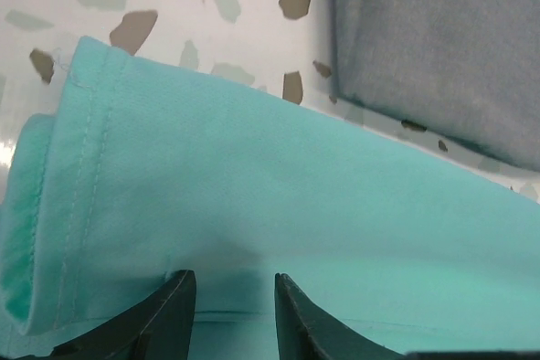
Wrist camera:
Query: What is the current distance between the fingertips and the grey collared garment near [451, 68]?
Result: 5.7 in
